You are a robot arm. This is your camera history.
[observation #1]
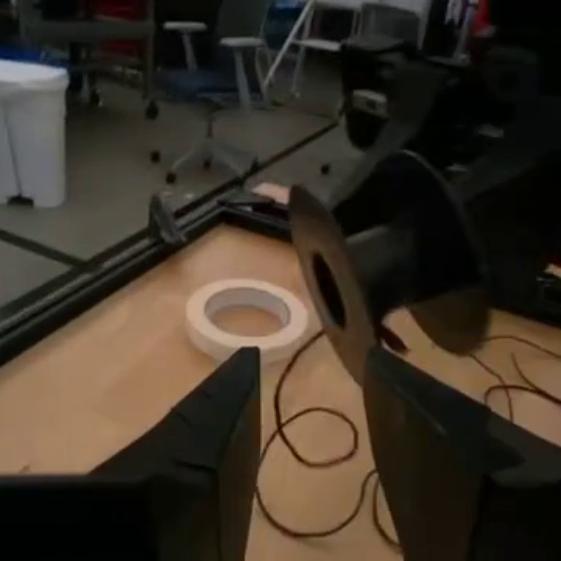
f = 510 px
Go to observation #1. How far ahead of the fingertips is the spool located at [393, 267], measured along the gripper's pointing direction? around 3.9 centimeters
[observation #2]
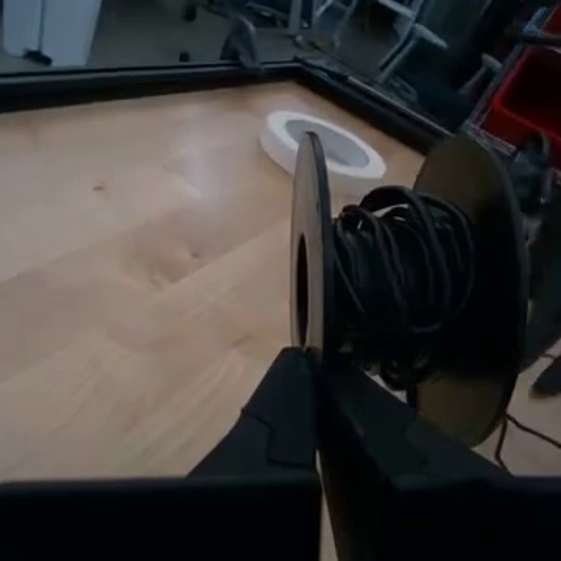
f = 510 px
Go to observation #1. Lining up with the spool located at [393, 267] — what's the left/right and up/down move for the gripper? 2.4 centimeters to the right / 1.2 centimeters up
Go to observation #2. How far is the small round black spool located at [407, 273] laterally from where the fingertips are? 2.0 centimeters to the right
